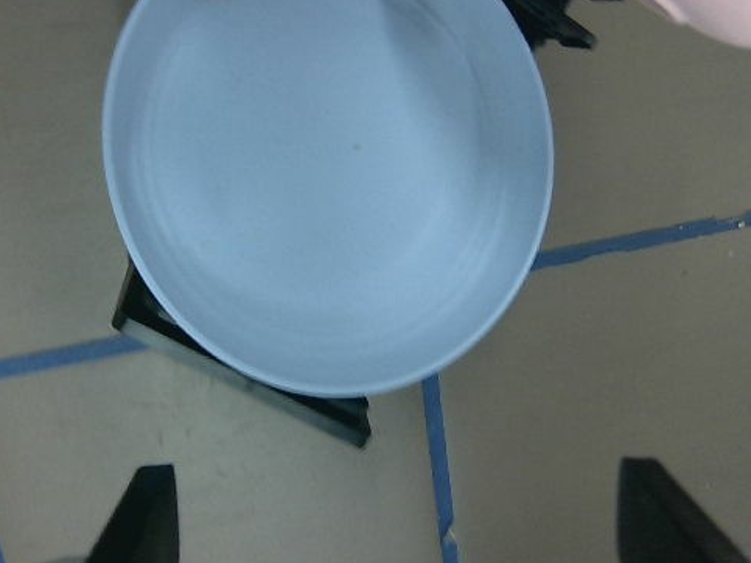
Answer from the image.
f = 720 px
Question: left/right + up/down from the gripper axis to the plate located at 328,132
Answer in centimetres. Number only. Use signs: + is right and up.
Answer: -1.7, 7.8

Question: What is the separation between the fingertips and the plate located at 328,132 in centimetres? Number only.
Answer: 20.6

